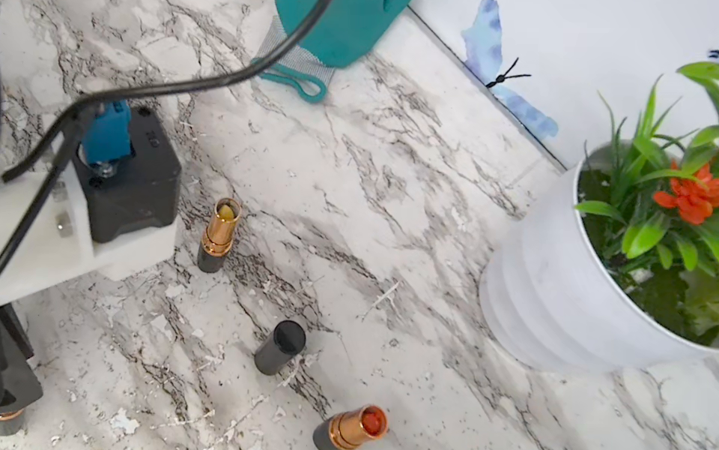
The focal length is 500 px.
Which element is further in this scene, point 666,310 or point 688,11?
point 688,11

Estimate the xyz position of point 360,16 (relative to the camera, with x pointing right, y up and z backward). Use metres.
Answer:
(-0.004, 0.182, -0.501)

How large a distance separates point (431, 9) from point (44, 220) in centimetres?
52.7

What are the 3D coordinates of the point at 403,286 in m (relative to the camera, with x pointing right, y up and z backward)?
(0.029, -0.043, -0.393)

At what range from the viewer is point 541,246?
34.5 centimetres

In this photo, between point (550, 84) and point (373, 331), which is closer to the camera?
point (373, 331)

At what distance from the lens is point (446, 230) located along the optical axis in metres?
0.438

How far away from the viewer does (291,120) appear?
0.422 metres

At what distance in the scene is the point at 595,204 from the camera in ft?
1.061

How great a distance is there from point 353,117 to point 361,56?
0.067 metres

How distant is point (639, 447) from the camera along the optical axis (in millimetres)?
417

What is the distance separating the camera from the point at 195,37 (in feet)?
1.383

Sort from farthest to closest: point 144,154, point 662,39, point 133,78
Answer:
point 662,39 > point 133,78 > point 144,154

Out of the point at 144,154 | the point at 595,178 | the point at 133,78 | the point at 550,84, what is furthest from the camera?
the point at 550,84

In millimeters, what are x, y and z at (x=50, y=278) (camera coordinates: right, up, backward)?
(-90, -14, -131)

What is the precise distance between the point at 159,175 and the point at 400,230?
29.2cm

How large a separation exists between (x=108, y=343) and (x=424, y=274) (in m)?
0.237

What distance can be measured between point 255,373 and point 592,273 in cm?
19.6

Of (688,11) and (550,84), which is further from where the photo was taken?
(550,84)

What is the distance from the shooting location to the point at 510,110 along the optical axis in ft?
1.893

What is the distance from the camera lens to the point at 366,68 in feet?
1.609

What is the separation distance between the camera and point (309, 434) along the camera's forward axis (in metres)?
0.310

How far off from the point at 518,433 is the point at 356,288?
5.60 inches
